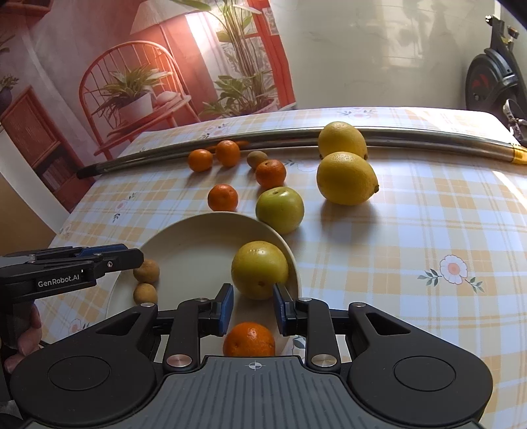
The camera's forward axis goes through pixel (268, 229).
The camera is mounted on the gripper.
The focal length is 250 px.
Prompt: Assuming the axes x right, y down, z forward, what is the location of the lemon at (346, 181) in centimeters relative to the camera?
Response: (8.8, -4.7, 21.5)

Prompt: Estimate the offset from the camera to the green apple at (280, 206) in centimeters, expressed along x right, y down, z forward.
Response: (2.6, -2.3, 22.7)

